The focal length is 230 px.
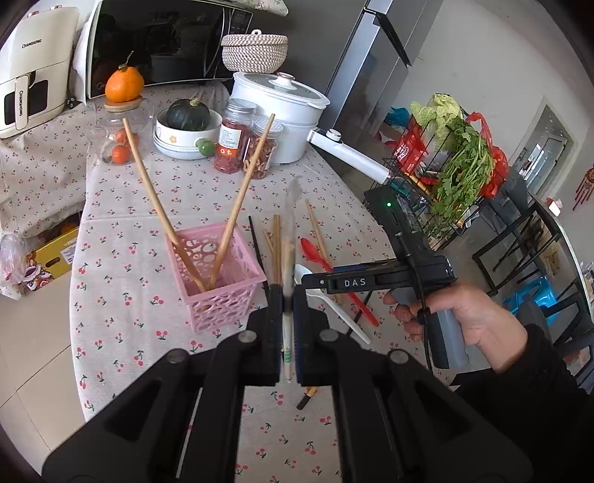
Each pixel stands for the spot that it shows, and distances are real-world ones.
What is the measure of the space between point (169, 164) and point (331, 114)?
1.689ft

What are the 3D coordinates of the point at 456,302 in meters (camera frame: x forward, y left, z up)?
(0.162, -0.157, -0.064)

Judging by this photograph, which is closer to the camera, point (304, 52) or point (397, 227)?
point (397, 227)

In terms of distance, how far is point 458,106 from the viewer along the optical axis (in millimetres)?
348

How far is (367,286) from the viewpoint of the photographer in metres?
0.199

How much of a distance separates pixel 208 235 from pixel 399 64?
1139mm

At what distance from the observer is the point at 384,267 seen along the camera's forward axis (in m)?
0.195

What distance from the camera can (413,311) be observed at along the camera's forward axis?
0.197 metres

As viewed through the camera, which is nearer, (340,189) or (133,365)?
(133,365)

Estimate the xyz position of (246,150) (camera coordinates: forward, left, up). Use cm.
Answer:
(43.0, 8.0, 16.5)

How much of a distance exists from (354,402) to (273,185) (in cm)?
44.7

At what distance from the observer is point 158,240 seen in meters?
0.292

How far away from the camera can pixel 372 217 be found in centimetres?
51.9

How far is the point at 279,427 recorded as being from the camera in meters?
0.181

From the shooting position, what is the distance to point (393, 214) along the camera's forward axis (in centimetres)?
19.8

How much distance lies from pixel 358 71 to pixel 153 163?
23.99 inches

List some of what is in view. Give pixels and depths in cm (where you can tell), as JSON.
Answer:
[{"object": "microwave", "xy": [163, 41]}, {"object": "pale wooden chopstick", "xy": [287, 261]}, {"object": "wire vegetable rack", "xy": [456, 167]}, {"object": "long handle", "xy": [349, 153], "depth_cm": 47.8}, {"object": "green squash", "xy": [187, 125], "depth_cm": 38.9}, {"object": "pink basket", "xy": [218, 282]}]

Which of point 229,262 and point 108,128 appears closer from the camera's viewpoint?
point 229,262
